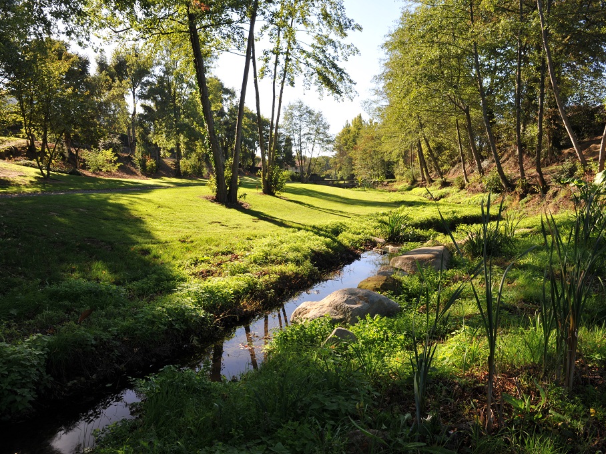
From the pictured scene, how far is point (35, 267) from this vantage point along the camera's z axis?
6740 millimetres

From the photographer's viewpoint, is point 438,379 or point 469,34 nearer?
point 438,379

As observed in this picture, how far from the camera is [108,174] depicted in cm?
3170

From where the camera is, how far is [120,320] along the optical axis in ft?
17.7

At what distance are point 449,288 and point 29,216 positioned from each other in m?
9.99

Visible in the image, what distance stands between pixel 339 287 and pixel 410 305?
2.83 m

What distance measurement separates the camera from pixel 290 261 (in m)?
9.40

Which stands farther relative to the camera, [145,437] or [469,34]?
[469,34]

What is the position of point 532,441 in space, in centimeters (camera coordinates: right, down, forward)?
(146, 137, 229)

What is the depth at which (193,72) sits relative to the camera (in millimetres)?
16461

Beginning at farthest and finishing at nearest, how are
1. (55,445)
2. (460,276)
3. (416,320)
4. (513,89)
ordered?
1. (513,89)
2. (460,276)
3. (416,320)
4. (55,445)

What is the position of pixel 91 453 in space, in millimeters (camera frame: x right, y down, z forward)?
(-1970, 2104, 3298)

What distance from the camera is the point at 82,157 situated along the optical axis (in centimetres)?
3117

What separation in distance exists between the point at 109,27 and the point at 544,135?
23458 mm

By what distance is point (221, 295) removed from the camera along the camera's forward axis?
265 inches

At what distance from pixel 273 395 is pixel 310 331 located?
1818 mm

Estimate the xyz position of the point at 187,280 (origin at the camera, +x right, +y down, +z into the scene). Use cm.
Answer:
(-238, 110, 734)

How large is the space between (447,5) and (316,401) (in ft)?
65.0

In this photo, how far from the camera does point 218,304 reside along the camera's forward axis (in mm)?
6572

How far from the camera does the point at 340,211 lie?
1927 cm

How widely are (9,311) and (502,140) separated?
1326 inches

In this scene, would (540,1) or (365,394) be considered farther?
(540,1)

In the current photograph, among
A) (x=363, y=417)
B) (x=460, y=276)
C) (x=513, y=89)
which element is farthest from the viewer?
(x=513, y=89)
